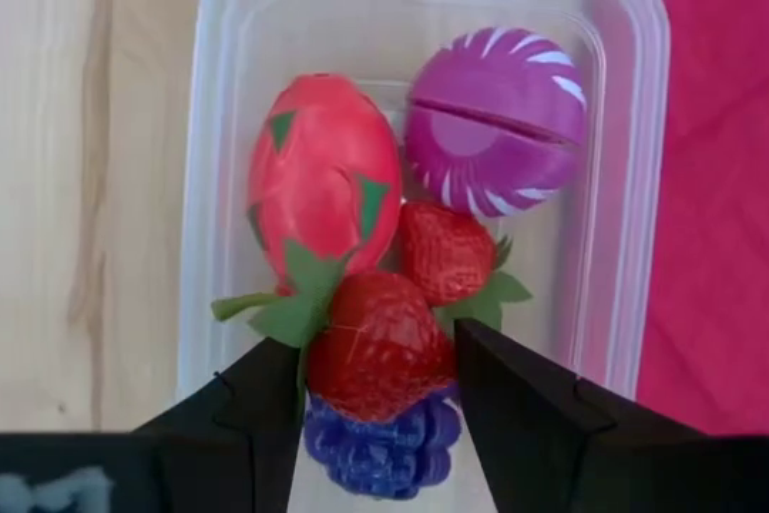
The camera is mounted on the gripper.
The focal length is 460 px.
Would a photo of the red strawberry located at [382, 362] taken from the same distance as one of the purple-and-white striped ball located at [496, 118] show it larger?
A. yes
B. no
B
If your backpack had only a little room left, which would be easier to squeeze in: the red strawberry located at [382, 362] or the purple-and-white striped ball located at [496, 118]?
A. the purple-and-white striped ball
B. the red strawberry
B
